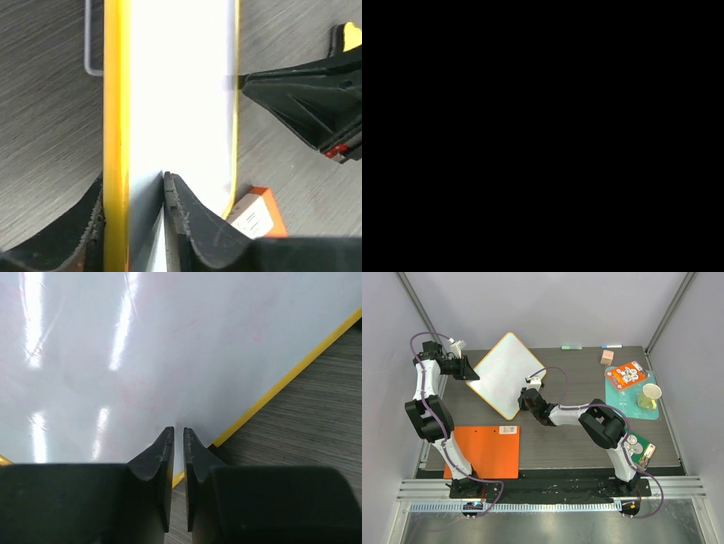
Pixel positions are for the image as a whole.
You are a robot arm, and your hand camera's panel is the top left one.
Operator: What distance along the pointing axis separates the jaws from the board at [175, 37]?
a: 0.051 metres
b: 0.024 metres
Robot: a
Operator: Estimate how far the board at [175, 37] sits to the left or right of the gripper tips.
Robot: Right by 0.014 metres
